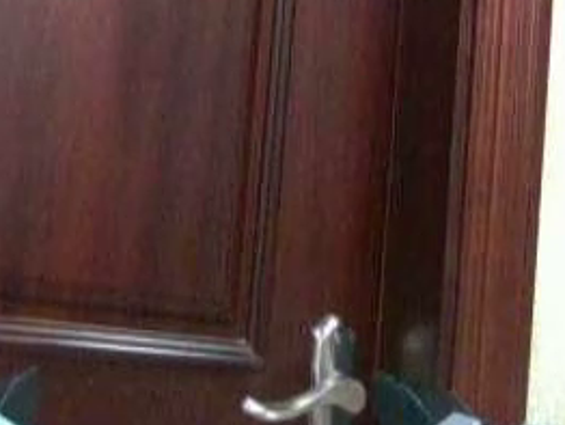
Depth estimate for the surface at <227, 208>, please. I need it in inches. Answer in a sentence.
=> That's 25.7 in.
Depth estimate for the surface at <484, 106>, please. I need it in inches. Answer in a sentence.
=> That's 24.5 in.
Depth estimate for the surface at <249, 74>, please. I need it in inches. Answer in a sentence.
=> That's 26.0 in.
Depth estimate for the surface at <212, 318>, please. I need it in inches. Answer in a sentence.
=> That's 25.5 in.
Depth estimate for the surface at <328, 398>, please. I need it in inches. Answer in a sentence.
=> That's 25.5 in.
